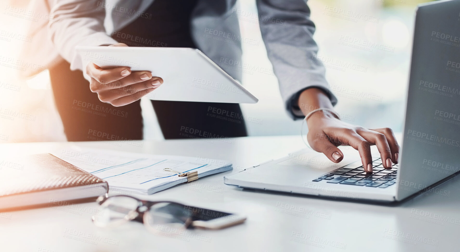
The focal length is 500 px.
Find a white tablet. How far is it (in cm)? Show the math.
Position in the image: (174, 73)
Endpoints: (77, 46), (257, 99)
Size in the image = sqrt((257 - 77)^2 + (99 - 46)^2) = 188 px
True size: about 27.2 cm
Distance from the camera = focal length * true size / size in the image = 500 * 27.2 / 188 = 72.3 cm
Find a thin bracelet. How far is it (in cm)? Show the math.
Position in the image: (308, 116)
Endpoints: (300, 136), (329, 109)
Size in the image = sqrt((329 - 300)^2 + (136 - 109)^2) = 40 px
True size: about 7.1 cm
Distance from the camera = focal length * true size / size in the image = 500 * 7.1 / 40 = 88.8 cm
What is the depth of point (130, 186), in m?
0.695
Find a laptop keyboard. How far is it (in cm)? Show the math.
Position in the image: (362, 176)
Endpoints: (313, 180), (396, 173)
Size in the image = sqrt((396 - 313)^2 + (180 - 173)^2) = 83 px
True size: about 11.8 cm
Distance from the camera = focal length * true size / size in the image = 500 * 11.8 / 83 = 71.1 cm
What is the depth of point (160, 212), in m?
0.565
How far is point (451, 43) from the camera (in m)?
0.636
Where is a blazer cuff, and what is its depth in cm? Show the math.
Position in the image: (294, 102)
Endpoints: (286, 109), (331, 92)
Size in the image = sqrt((331 - 286)^2 + (109 - 92)^2) = 48 px
True size: about 9.8 cm
Distance from the camera = focal length * true size / size in the image = 500 * 9.8 / 48 = 102.1 cm
